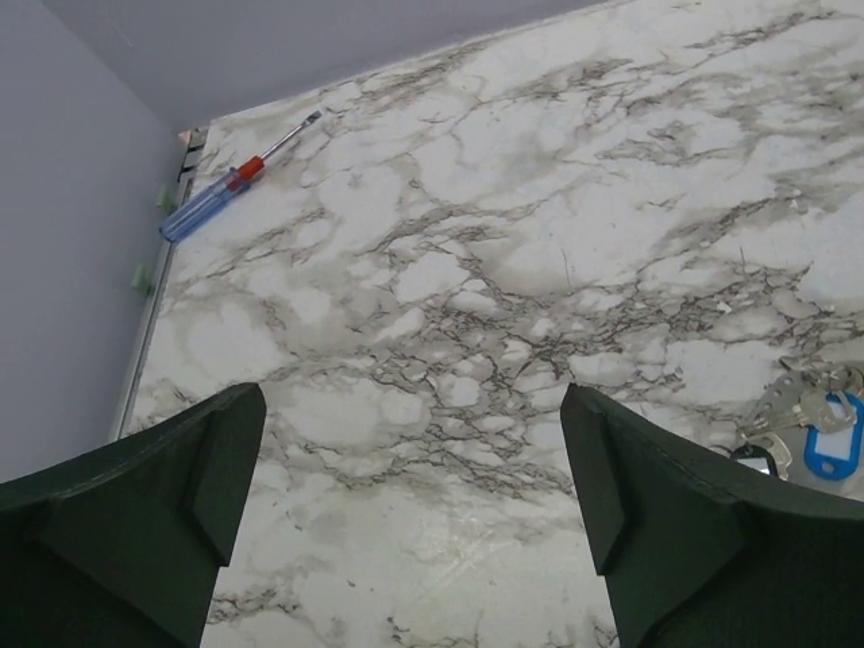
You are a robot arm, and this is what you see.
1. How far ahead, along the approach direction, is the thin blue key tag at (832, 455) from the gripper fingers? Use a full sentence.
The along-axis distance from the fingertips to the thin blue key tag at (832, 455) works out to 0.043 m.
